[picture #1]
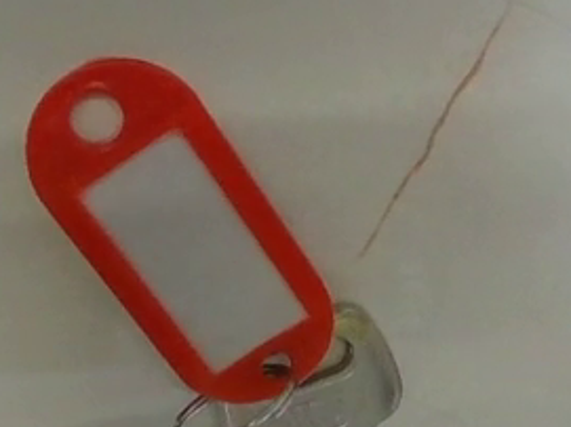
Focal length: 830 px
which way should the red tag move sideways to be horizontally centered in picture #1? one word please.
right
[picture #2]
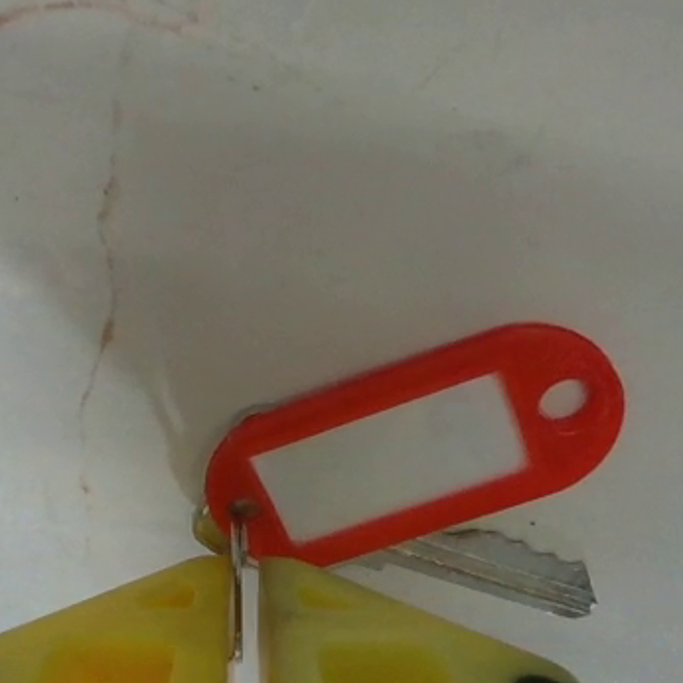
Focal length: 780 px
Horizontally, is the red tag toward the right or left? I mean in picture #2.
right
